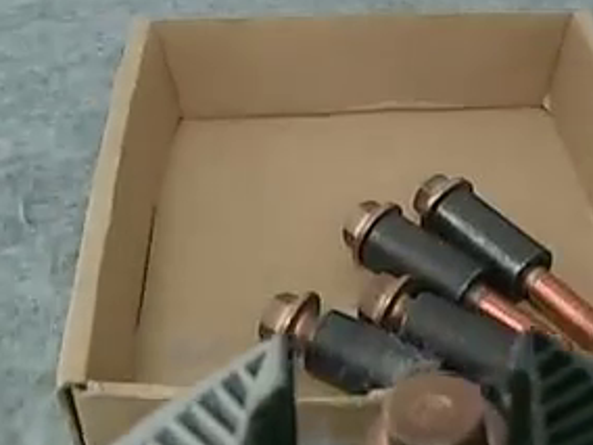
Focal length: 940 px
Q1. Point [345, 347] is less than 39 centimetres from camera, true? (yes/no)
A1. Yes.

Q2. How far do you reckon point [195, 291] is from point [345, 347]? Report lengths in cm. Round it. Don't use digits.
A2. Five centimetres.

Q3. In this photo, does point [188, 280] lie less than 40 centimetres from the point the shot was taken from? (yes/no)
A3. Yes.

